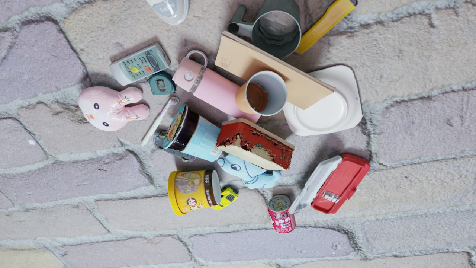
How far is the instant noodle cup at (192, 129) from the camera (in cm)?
79.6
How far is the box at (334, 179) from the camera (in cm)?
85.3
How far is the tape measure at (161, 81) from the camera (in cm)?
76.0
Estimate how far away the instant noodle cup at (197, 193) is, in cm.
90.0
